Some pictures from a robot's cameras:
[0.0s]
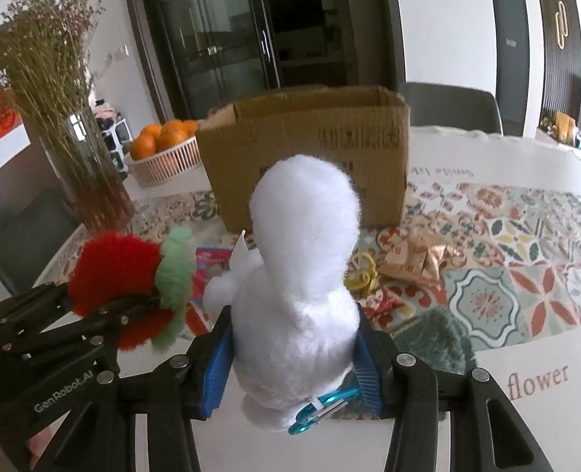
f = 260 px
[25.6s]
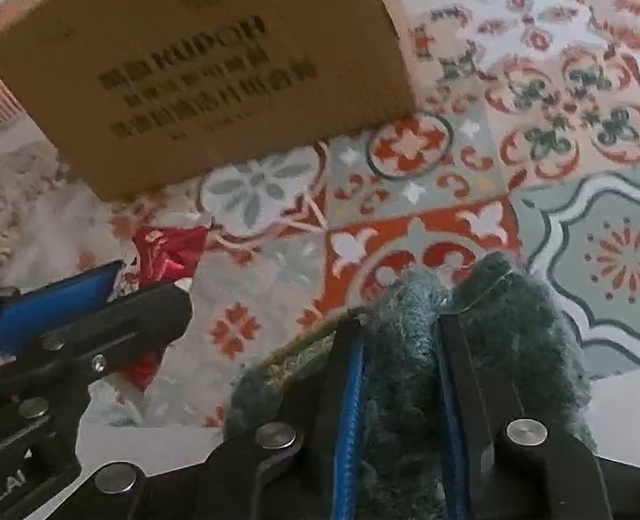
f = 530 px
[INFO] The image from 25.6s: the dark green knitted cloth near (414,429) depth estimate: 4.1 inches
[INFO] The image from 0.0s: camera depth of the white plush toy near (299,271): 3.3 inches
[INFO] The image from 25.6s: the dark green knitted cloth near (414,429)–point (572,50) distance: 10.8 inches
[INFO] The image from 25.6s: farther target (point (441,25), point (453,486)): point (441,25)
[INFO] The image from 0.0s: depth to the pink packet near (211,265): 11.3 inches
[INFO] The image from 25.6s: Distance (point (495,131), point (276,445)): 9.1 inches
